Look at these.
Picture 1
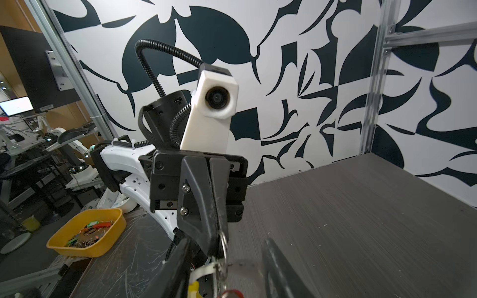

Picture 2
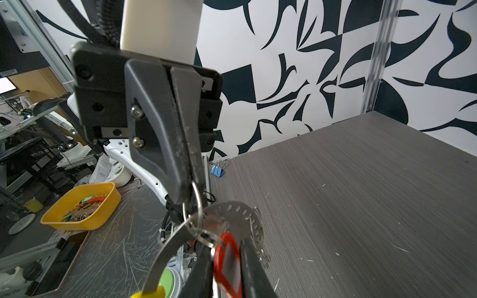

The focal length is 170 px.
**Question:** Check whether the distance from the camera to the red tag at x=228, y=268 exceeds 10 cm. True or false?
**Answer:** False.

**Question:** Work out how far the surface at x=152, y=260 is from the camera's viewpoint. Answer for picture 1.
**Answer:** Its depth is about 52.4 cm.

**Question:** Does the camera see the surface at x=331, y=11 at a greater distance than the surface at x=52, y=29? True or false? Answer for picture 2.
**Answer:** True.

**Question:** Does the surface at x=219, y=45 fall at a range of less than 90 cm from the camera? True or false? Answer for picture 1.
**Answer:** True.

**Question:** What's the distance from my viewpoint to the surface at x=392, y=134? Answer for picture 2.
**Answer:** 55.8 cm, roughly.

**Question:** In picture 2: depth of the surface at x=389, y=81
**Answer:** 62.1 cm, roughly.

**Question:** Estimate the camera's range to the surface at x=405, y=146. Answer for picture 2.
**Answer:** It's 51.1 cm away.

